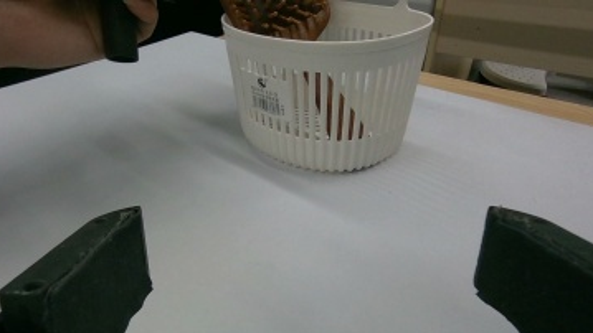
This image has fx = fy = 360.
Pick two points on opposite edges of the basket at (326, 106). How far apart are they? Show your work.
Actual size ≈ 13.9 cm
Edges: (237, 101), (418, 73)
Size in pixels = √((418 - 237)² + (101 - 73)²) = 183 px
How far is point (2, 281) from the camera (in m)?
0.214
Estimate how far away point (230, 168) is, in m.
0.297
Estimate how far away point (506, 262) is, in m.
0.080
